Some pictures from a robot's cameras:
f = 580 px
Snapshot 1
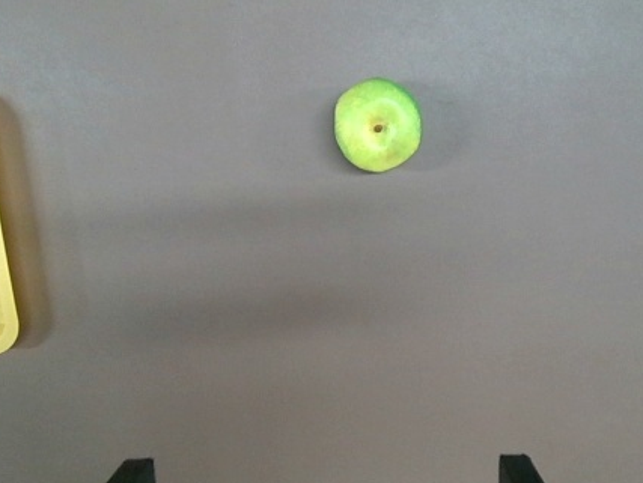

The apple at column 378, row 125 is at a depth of 0.484 meters.
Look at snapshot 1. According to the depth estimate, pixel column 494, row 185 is 0.545 meters from the camera.
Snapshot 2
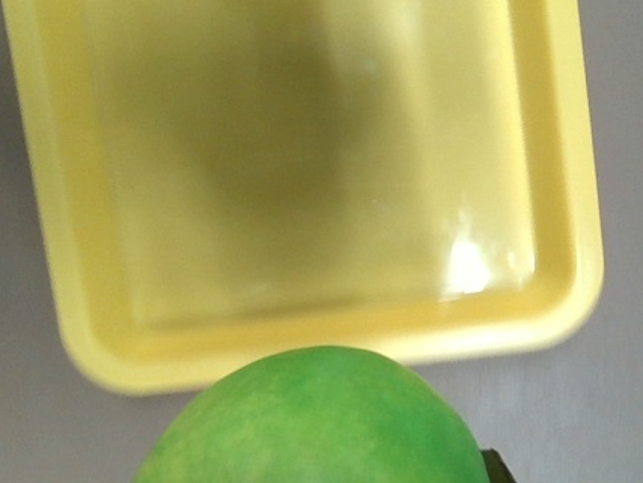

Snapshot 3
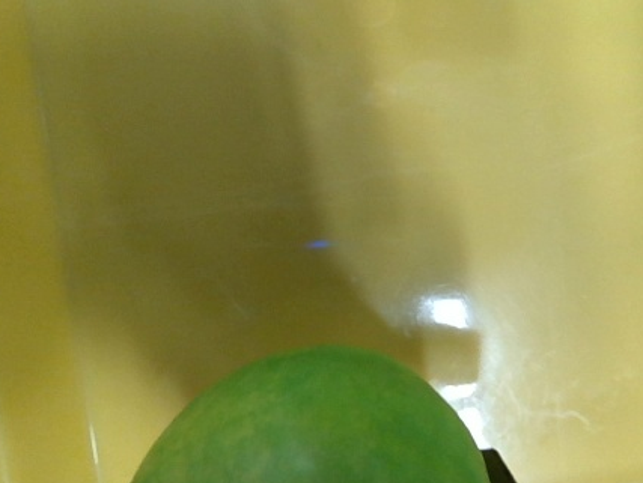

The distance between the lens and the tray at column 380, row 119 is 0.188 meters.
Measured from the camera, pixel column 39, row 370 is 0.171 meters away.
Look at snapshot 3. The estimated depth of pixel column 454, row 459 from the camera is 0.111 meters.
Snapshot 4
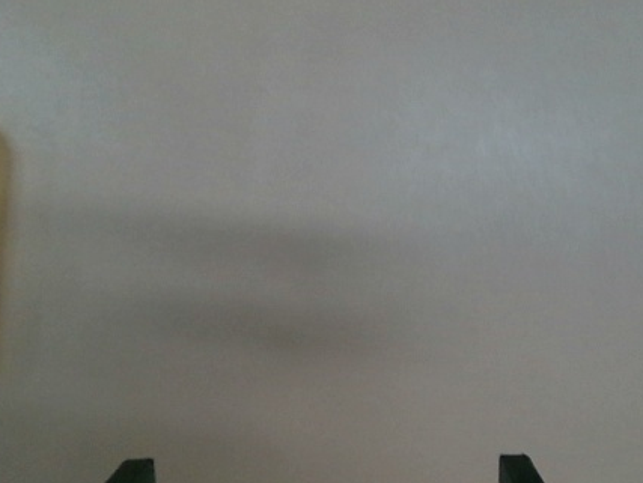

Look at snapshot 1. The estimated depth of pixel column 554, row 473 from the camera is 0.602 meters.
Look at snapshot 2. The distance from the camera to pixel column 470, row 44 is 0.289 meters.
